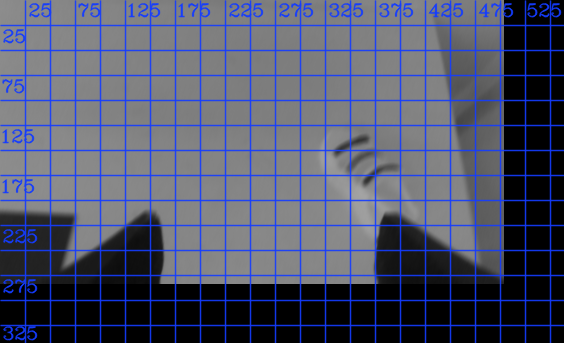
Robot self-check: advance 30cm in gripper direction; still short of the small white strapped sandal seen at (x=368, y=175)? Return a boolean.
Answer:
false
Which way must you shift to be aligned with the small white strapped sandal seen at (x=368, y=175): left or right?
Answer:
right
